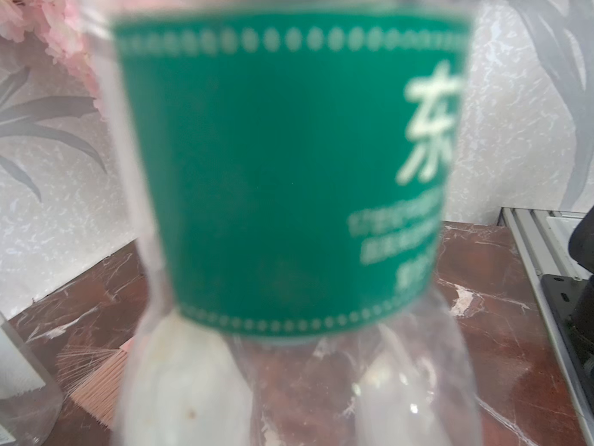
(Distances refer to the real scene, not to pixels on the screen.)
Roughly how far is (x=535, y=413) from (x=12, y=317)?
71.9 cm

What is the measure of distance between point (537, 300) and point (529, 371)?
119 mm

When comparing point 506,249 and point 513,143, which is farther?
point 513,143

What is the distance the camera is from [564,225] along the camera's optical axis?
508mm

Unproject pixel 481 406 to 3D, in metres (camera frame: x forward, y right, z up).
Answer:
(0.266, 0.176, -0.164)

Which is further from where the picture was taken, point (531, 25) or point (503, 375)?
point (531, 25)

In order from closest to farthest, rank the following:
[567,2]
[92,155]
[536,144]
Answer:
1. [567,2]
2. [536,144]
3. [92,155]

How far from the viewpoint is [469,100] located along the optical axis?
52.8cm

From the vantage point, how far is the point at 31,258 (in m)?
0.496

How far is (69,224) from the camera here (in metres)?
0.549

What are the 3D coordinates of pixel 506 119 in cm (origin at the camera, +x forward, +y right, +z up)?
(52.0, 37.7, 17.2)

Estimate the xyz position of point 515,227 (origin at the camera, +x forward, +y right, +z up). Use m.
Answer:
(0.516, 0.394, -0.009)

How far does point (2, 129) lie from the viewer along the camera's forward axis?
0.458 meters

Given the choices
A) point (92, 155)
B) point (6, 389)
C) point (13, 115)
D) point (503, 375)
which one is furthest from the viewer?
point (92, 155)

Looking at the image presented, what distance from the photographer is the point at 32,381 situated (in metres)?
0.278

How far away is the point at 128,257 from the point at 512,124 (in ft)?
2.457

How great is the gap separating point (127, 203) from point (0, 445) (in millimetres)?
471

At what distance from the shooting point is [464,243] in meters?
0.495

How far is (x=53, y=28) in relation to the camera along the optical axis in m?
0.302

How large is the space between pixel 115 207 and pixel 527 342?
2.428 feet

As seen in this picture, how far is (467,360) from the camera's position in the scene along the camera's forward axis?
308 millimetres

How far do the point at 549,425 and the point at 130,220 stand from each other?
753mm
